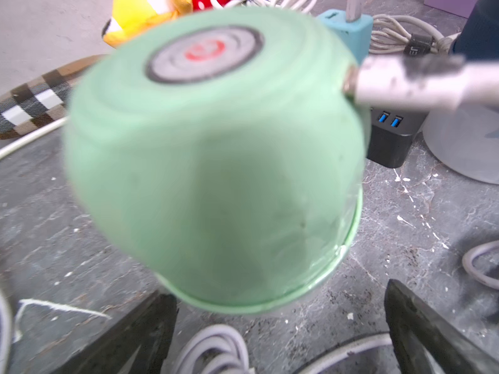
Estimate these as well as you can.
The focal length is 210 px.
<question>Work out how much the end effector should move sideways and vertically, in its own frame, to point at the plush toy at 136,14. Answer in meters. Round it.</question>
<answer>0.19 m to the left and 0.14 m up.</answer>
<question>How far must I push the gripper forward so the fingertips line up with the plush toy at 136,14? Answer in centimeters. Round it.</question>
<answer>Roughly 27 cm.</answer>
